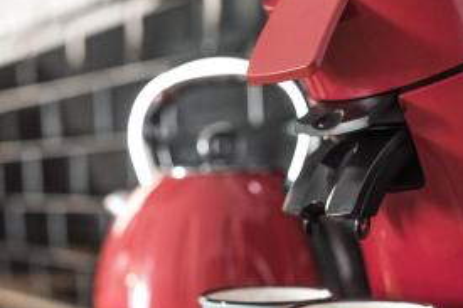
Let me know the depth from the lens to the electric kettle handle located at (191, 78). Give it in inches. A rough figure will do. The camera is 29 inches from the electric kettle handle located at (191, 78).
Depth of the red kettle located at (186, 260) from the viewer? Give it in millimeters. I'd say 773 millimeters.
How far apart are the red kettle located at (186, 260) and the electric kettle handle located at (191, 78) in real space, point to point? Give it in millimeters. roughly 106 millimeters
